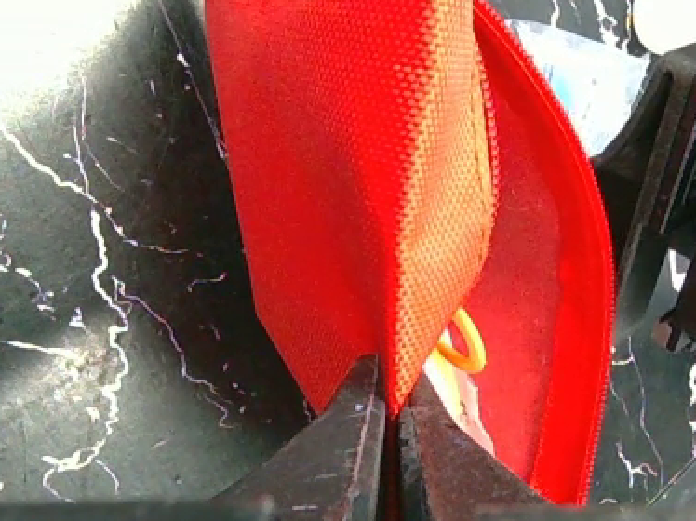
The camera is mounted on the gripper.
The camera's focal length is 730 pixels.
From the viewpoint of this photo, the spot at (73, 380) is 220 mm away.
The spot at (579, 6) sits 310 mm from the camera.
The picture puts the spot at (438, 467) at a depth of 88 mm.
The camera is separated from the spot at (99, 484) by 227 mm.
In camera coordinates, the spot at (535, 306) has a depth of 187 mm.
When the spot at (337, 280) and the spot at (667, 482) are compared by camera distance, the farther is the spot at (667, 482).
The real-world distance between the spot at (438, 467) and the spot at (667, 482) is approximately 362 mm.
